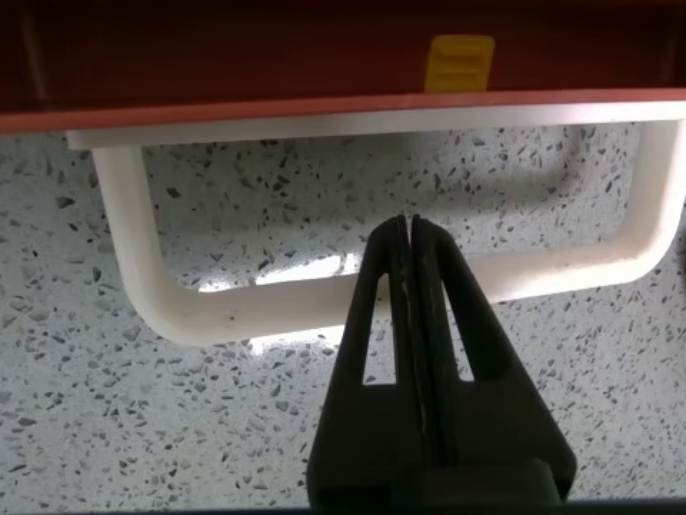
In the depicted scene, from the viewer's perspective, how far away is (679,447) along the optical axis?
0.229 m

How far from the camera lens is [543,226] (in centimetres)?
16.8

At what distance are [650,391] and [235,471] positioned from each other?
0.191m

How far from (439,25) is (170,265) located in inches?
4.03

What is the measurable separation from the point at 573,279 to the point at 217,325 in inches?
3.87

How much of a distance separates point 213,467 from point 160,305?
0.087 metres

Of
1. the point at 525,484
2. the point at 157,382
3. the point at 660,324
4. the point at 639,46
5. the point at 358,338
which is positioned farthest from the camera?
the point at 660,324

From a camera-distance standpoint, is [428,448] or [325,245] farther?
[325,245]

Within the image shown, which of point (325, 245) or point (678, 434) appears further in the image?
point (678, 434)

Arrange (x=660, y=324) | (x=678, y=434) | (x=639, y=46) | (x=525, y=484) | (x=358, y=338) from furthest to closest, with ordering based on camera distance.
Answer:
(x=678, y=434), (x=660, y=324), (x=639, y=46), (x=358, y=338), (x=525, y=484)

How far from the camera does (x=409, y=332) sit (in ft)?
0.279

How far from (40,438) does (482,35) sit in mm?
180

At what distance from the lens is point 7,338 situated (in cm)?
14.0

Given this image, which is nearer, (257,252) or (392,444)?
(392,444)

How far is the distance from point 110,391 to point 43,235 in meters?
0.054

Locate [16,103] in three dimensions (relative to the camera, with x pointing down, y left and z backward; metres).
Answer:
(-0.032, 0.069, -0.101)

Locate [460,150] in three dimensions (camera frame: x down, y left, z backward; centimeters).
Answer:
(-3.5, -3.9, -15.1)

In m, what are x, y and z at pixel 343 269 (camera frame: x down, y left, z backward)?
(0.004, 0.000, -0.156)

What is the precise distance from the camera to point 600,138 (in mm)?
161

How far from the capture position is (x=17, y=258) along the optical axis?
0.133 metres

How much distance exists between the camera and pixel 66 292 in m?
0.139

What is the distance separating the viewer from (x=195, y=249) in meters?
0.143

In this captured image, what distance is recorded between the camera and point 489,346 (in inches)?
3.19
